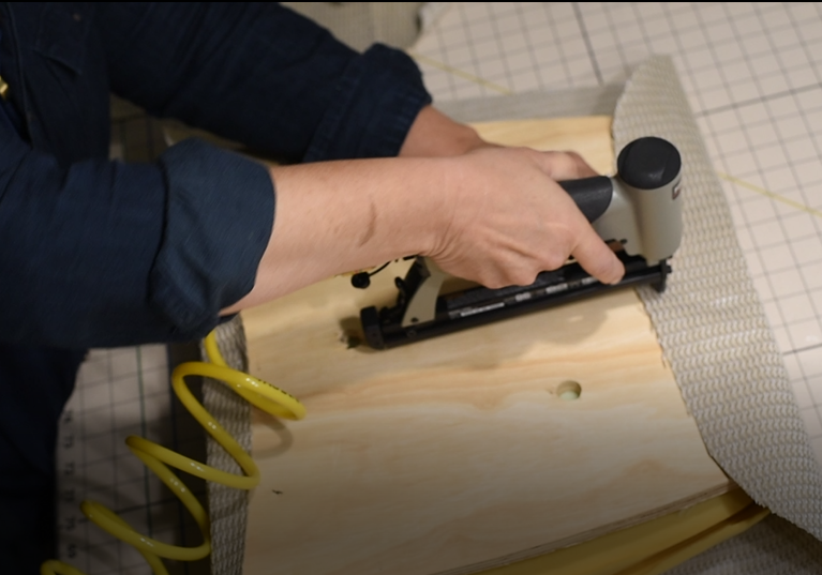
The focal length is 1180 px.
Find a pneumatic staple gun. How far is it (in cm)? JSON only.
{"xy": [611, 214], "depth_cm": 75.2}
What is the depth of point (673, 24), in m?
1.021
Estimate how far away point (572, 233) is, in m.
0.732
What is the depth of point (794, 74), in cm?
96.0
